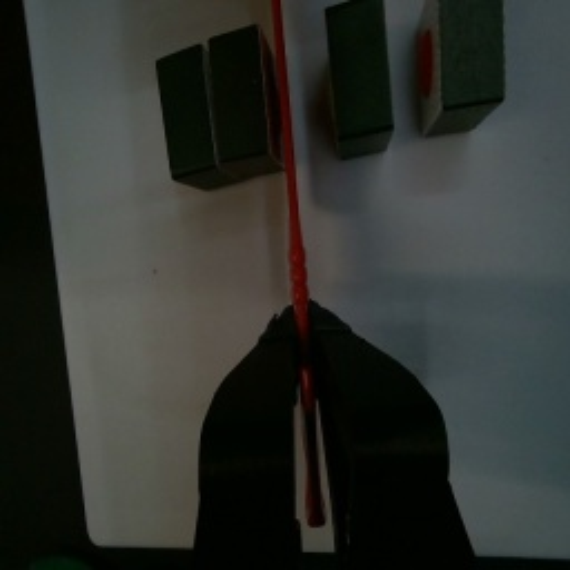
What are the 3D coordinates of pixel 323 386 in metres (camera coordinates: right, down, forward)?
(0.011, 0.022, 0.100)

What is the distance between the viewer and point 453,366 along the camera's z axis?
160 millimetres

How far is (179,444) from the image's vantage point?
0.615 feet

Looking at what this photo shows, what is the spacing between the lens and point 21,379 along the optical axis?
0.200 meters

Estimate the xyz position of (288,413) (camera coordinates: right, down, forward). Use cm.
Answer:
(0.0, 2.1, 7.7)

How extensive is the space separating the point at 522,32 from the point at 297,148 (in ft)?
0.323

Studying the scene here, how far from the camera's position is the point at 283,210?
0.165 meters

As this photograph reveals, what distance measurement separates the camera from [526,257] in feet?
0.491

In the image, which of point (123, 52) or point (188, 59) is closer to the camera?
point (188, 59)

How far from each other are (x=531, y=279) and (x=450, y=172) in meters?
0.049

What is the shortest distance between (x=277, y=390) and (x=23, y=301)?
0.184 meters

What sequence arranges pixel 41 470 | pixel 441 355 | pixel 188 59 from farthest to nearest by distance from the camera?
pixel 41 470
pixel 441 355
pixel 188 59

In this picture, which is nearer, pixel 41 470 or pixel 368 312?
pixel 368 312

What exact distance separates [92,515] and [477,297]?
0.744ft

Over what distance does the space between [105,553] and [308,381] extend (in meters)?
0.176

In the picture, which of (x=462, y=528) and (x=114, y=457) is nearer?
(x=462, y=528)

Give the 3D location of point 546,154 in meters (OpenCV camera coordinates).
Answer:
(0.109, -0.041, 0.145)

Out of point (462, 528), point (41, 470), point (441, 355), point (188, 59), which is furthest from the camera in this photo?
point (41, 470)

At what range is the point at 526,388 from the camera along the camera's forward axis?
6.11 inches

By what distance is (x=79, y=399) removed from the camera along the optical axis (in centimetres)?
19.5

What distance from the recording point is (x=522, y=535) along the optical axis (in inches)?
6.39

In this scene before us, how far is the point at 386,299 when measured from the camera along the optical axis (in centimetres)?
16.2

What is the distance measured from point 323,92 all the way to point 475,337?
0.108m
